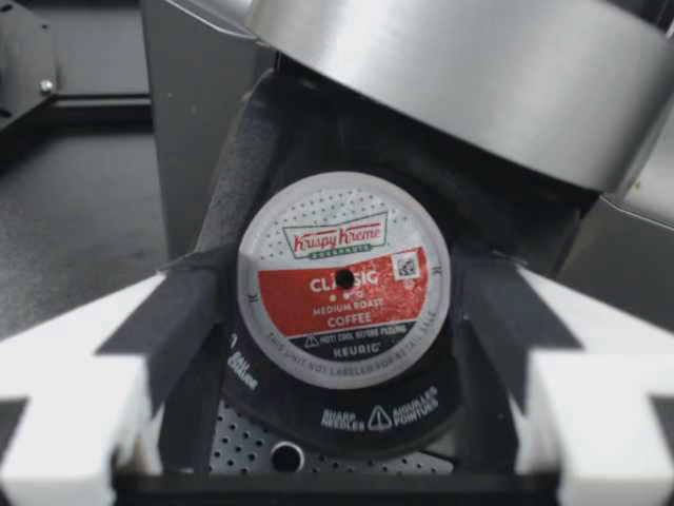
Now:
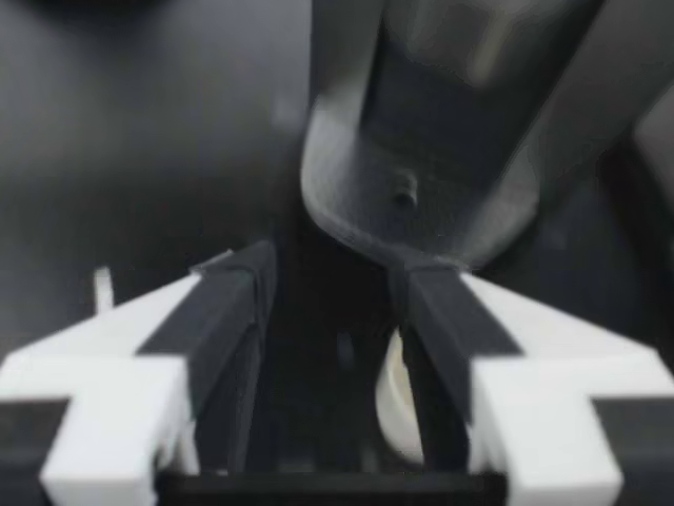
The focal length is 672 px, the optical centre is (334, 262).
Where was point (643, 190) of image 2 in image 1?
hidden
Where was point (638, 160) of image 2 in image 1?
hidden
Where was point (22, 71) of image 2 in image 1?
out of view
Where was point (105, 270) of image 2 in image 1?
out of view
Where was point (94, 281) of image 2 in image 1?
out of view
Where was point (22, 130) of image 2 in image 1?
out of view
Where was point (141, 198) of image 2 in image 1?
out of view
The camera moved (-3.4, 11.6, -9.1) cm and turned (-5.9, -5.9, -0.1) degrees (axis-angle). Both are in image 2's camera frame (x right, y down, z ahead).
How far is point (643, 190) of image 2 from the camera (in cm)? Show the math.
Same point in image 1: hidden, so can't triangulate
Estimated depth ≈ 57.1 cm
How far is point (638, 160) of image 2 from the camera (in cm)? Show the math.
Same point in image 1: hidden, so can't triangulate
Estimated depth ≈ 58.7 cm
